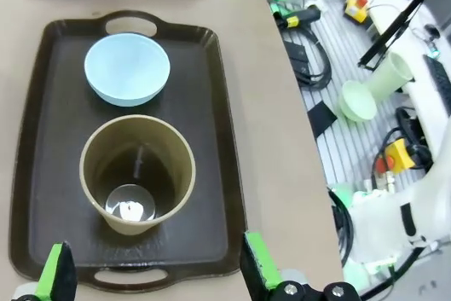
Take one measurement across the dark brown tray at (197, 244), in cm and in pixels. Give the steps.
Physical size ≈ 28.5 cm
Edges: (18, 143), (236, 159)
Size in the image = sqrt((236 - 18)^2 + (159 - 143)^2) = 219 px
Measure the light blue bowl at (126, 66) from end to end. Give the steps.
Physical size ≈ 11.2 cm
Edges: (84, 69), (170, 69)
Size in the image = 170 - 84 = 86 px
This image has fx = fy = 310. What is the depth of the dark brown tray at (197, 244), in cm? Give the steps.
Depth = focal length * physical size / size in the image = 310 * 28.5 / 219 = 40.3 cm
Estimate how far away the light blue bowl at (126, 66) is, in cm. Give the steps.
Depth = focal length * physical size / size in the image = 310 * 11.2 / 86 = 40.4 cm
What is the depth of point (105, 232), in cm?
35.8
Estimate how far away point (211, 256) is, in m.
0.372
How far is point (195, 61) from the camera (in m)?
0.490
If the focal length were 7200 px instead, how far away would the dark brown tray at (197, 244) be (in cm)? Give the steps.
Depth = focal length * physical size / size in the image = 7200 * 28.5 / 219 = 937.0 cm
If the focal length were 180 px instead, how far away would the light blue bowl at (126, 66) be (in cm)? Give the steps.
Depth = focal length * physical size / size in the image = 180 * 11.2 / 86 = 23.4 cm
